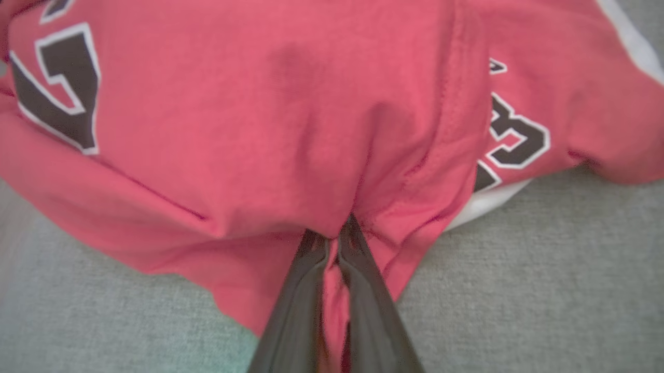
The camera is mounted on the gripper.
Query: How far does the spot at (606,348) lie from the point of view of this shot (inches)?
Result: 2.9 in.
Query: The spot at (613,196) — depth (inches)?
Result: 3.5 in.
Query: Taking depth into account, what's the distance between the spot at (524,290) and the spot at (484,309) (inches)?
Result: 0.6 in.
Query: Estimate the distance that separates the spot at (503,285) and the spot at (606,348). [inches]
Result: 1.4 in.
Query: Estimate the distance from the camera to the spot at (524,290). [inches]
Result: 3.3 in.
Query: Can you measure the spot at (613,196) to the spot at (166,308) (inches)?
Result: 7.0 in.
